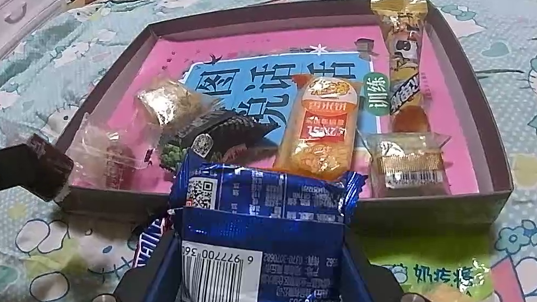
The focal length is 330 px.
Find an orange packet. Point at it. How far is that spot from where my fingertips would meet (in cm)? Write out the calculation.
Where the fingertips would meet: at (262, 243), depth ~ 12.9 cm
Orange packet: at (321, 124), depth ~ 19.1 cm
Ahead = object depth - fingertip depth = 19.1 - 12.9 = 6.2 cm
Right of the fingertips ~ 3.5 cm
Down from the fingertips ~ -5.2 cm
Total distance = sqrt(ahead**2 + right**2 + down**2) = sqrt(6.2**2 + 3.5**2 + (-5.2)**2) = 8.8 cm
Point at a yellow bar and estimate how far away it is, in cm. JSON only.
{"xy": [405, 59], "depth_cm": 18.1}
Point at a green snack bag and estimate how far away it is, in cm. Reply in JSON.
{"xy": [427, 279], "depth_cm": 14.3}
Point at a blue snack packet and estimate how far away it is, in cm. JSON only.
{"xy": [264, 239], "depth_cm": 10.2}
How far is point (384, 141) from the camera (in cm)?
16.8
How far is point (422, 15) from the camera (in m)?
0.19
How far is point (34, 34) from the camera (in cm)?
48.0
